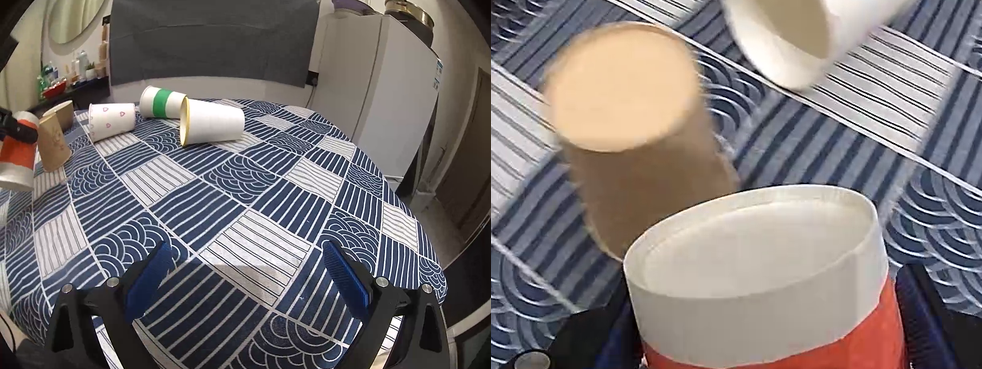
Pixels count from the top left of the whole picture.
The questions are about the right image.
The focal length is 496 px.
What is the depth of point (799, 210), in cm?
9.6
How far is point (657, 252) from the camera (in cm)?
9.1
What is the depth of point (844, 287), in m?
0.082
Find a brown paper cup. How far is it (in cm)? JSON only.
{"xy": [635, 129], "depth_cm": 13.9}
